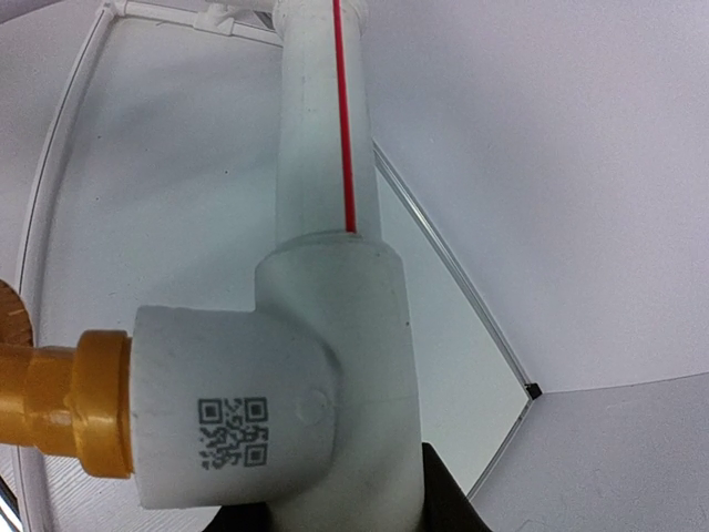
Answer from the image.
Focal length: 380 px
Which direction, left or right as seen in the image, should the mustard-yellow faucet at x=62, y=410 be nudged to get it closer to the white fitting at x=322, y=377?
right
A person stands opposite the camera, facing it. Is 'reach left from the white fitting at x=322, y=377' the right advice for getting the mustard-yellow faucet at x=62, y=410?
no
